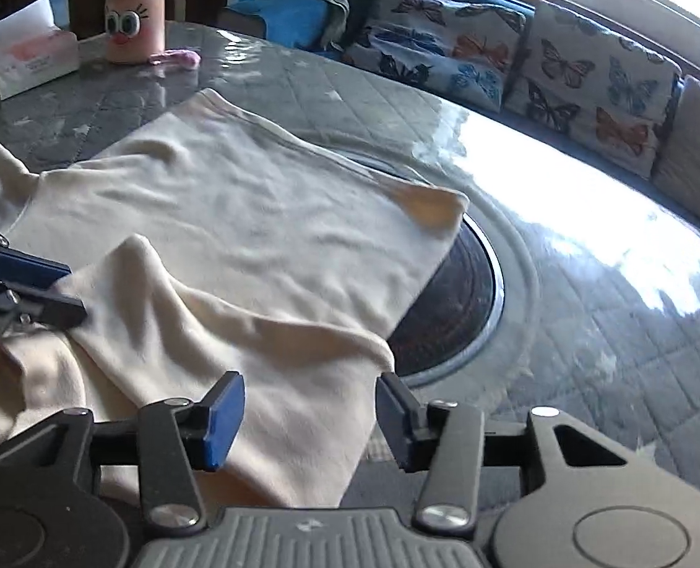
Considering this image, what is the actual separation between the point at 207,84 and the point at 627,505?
54.3 cm

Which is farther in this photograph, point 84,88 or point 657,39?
point 657,39

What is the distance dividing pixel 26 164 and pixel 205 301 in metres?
0.25

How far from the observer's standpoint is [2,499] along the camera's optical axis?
0.156 feet

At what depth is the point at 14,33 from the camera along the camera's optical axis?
15.35 inches

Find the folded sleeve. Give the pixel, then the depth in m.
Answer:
(210, 332), 0.231 m

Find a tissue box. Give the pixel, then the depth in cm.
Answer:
[31, 54], 40.4 cm

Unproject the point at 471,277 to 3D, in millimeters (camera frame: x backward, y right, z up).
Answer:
(-322, 87, 5)

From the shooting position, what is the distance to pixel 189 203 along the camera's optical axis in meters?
0.32

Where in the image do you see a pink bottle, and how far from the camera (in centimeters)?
(134,10), 45.2 centimeters

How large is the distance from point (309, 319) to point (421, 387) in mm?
75

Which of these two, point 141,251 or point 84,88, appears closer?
point 141,251

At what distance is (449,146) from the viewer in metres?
0.46

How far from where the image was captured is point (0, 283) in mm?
170

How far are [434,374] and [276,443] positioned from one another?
10.6cm

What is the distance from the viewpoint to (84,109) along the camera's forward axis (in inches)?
15.86

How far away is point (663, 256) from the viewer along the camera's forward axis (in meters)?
0.40

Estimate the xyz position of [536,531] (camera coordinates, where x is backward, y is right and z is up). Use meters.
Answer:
(-0.052, 0.026, -0.033)

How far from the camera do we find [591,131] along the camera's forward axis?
4.625ft

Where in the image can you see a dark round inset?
[458,301]
